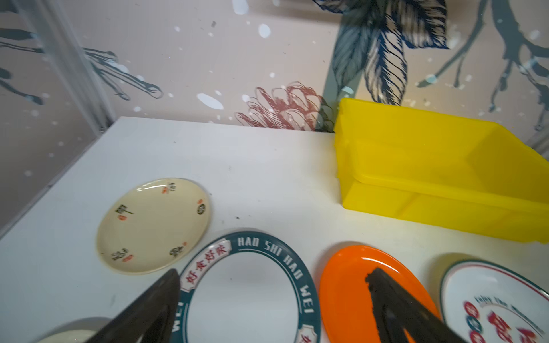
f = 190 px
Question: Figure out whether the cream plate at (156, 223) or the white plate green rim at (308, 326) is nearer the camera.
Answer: the white plate green rim

